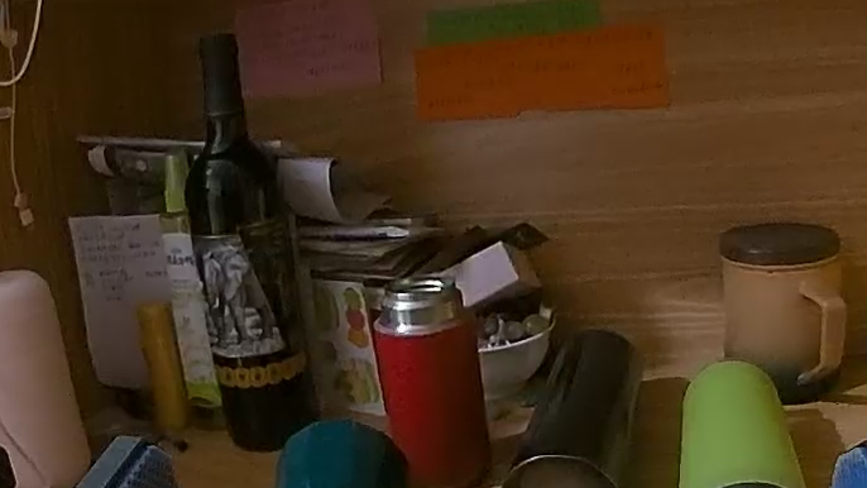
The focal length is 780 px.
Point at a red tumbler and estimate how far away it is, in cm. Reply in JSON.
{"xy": [427, 357], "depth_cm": 44.1}
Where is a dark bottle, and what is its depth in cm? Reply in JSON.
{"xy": [231, 185], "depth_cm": 50.6}
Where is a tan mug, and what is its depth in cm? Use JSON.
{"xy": [779, 271], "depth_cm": 50.4}
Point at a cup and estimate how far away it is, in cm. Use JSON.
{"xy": [343, 475], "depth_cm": 36.4}
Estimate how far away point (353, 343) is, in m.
0.58
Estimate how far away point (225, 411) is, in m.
0.54
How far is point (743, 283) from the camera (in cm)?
52.3
